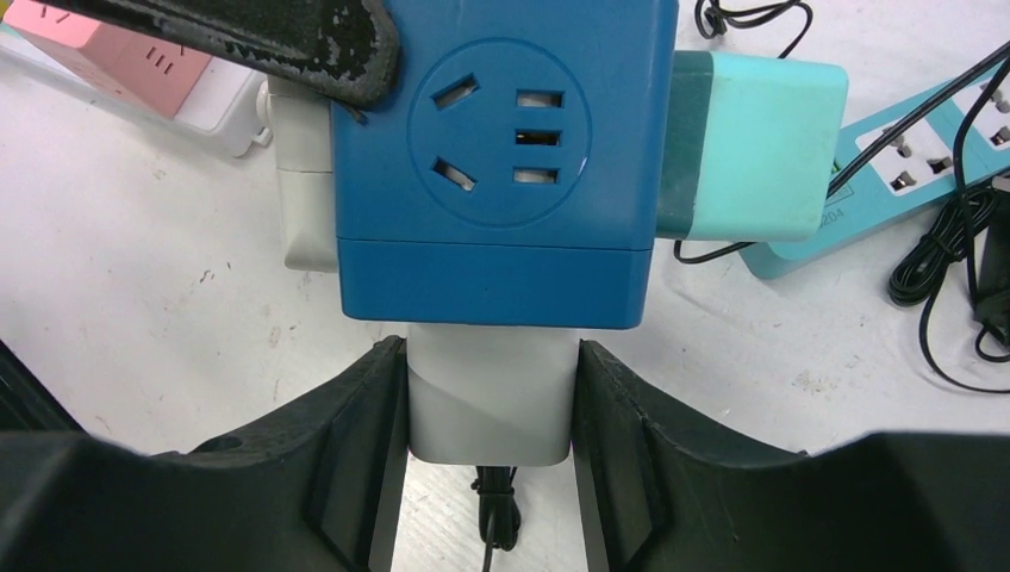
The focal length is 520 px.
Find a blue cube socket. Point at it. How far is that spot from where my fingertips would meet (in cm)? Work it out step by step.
Where the fingertips would meet: pixel (490, 348), depth ≈ 14.9 cm
Blue cube socket: pixel (496, 167), depth ≈ 8.8 cm
Forward = object depth - fingertip depth = 8.8 - 14.9 = -6.1 cm
Right of the fingertips ≈ 0.2 cm
Down from the fingertips ≈ -3.8 cm
Distance = √(forward² + right² + down²) = √((-6.1)² + 0.2² + (-3.8)²) = 7.2 cm
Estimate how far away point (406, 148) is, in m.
0.087
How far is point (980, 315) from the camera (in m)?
0.237
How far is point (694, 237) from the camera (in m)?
0.115
